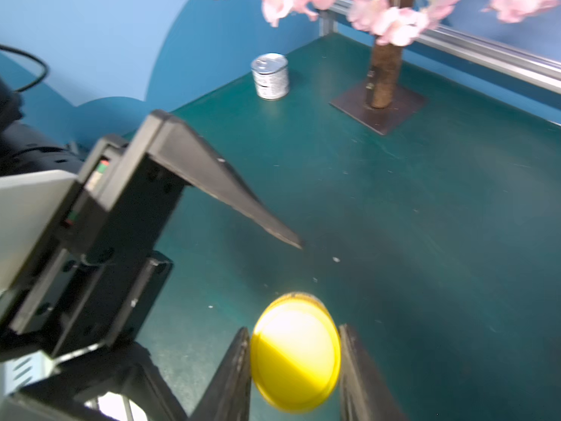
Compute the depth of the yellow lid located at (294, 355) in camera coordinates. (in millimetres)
90mm
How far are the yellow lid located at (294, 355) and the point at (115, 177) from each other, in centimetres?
9.6cm
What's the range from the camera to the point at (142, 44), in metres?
0.511m
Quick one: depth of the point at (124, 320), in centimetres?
13.5cm
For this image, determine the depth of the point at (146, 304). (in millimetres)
145mm
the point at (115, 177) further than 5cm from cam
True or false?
true
